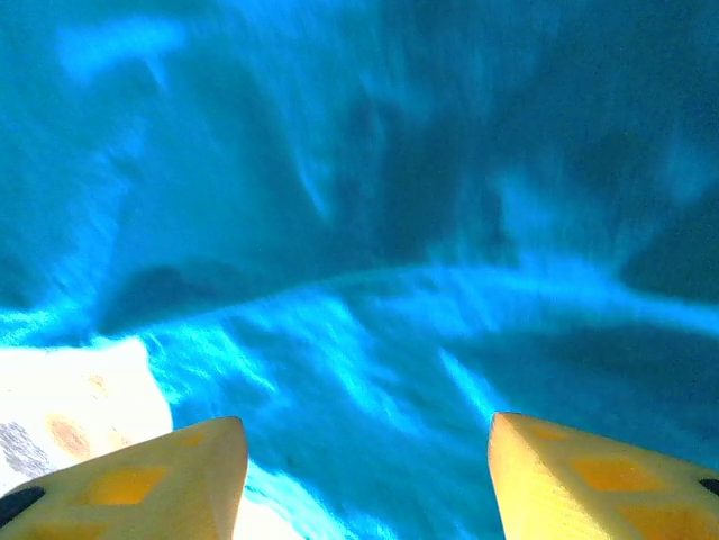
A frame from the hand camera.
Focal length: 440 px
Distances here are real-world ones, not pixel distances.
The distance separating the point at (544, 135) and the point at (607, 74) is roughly 1.4 cm.
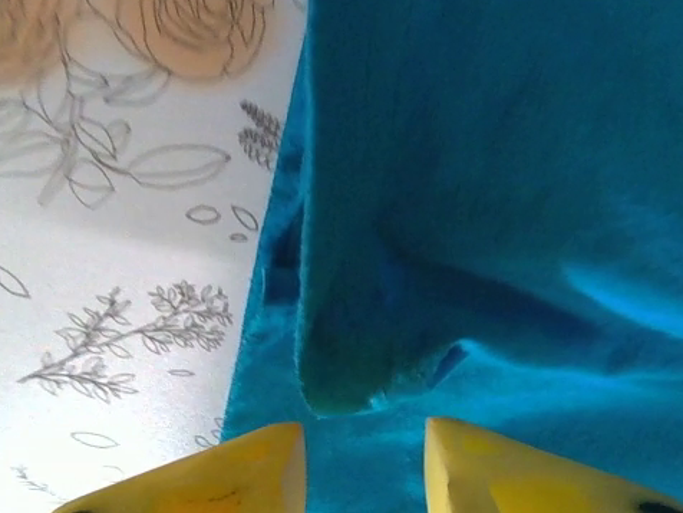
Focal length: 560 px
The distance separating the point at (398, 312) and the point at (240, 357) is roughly 3.9 cm.
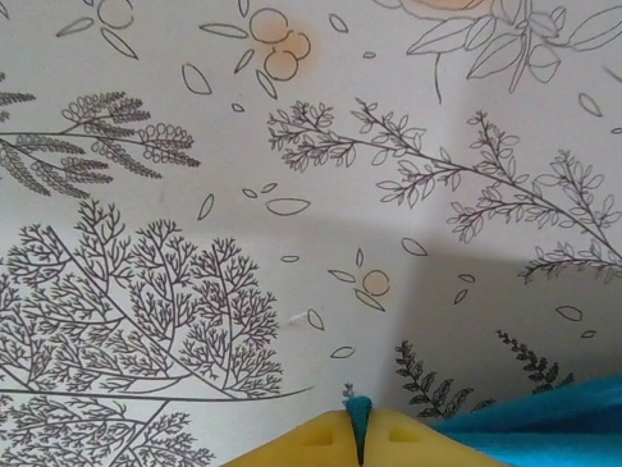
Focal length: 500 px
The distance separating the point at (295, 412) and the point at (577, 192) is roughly 10.2 cm.
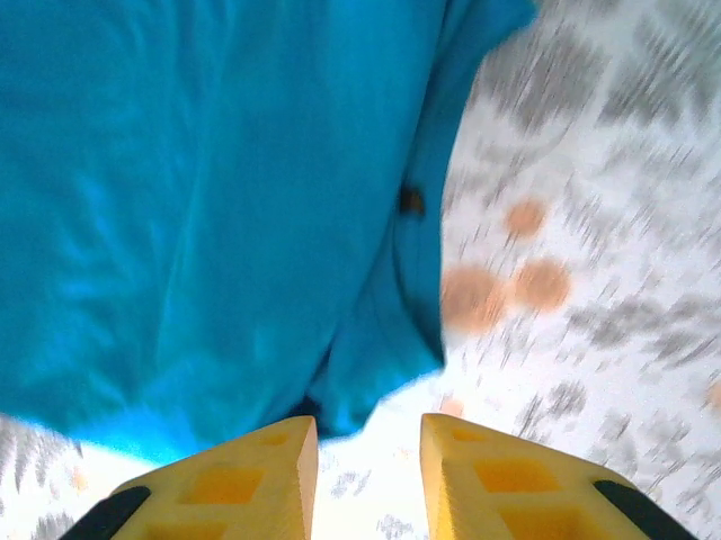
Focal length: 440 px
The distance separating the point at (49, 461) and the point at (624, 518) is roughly 39.3 cm.
